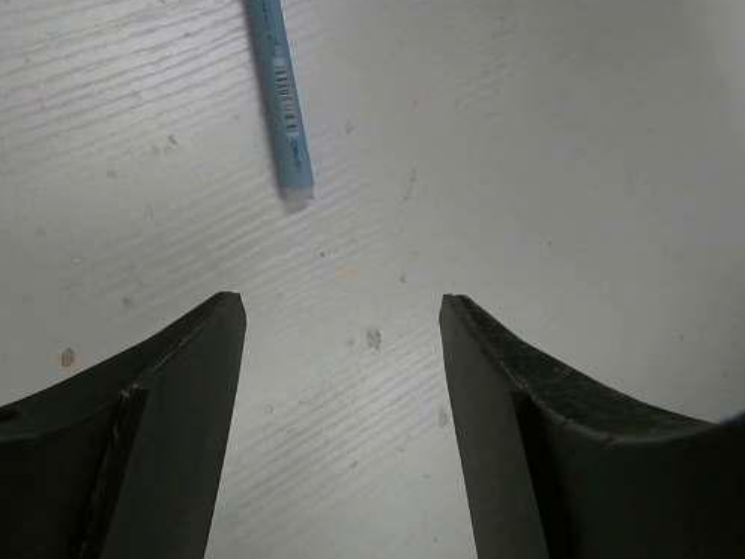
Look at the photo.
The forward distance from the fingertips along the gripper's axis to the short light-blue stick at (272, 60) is 10.6 cm.
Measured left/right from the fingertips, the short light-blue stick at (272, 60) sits 2.7 cm to the left.
